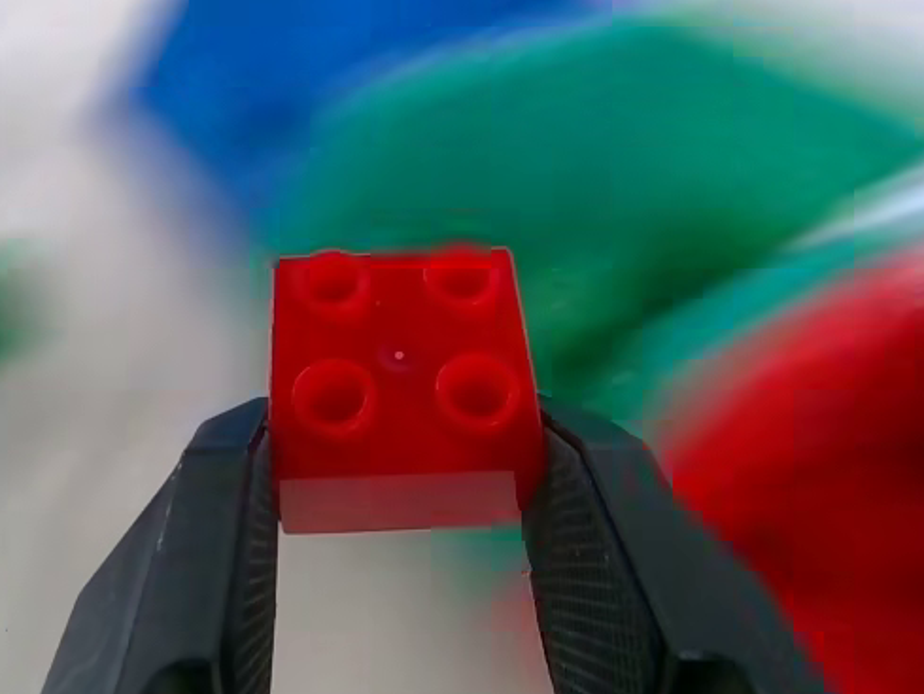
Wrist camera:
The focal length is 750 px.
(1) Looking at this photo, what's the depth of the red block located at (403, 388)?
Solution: 88 mm
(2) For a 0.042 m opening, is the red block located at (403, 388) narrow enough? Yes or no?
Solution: yes
